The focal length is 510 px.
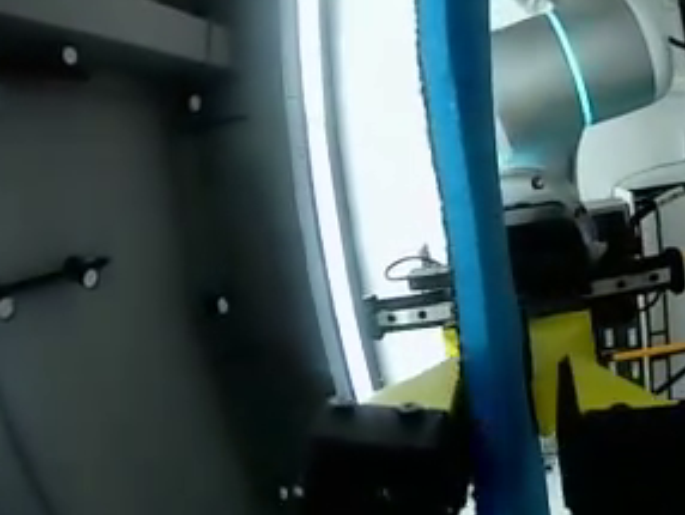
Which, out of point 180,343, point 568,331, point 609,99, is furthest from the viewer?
point 180,343

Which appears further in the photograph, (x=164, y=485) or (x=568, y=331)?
(x=164, y=485)

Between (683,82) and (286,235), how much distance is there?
8.735 ft

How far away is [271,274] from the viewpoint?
3.373 metres

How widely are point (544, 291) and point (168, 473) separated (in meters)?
2.999

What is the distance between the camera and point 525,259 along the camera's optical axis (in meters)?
0.221

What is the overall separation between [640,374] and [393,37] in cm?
255.2

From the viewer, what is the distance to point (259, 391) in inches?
139.46

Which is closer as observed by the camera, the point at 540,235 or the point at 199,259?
the point at 540,235

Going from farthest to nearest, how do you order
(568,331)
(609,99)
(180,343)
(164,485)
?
(180,343)
(164,485)
(609,99)
(568,331)

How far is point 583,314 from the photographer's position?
207 mm

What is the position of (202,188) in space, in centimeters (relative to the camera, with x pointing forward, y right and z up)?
(331.3, -96.4, 42.5)

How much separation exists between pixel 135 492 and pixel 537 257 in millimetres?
2855

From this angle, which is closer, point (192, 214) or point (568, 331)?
point (568, 331)

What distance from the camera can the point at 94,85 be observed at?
244.5cm

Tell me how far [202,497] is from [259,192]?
197.3 cm

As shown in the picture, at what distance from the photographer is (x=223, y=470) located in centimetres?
307.4

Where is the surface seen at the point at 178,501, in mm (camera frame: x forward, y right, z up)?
(2657, -1076, -1437)

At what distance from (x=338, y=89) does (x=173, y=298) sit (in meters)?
1.689

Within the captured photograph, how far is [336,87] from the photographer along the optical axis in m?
3.192

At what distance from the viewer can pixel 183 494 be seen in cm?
270.6

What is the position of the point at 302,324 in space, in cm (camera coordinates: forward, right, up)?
(338.9, -27.9, -44.7)

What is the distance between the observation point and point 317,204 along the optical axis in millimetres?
3114
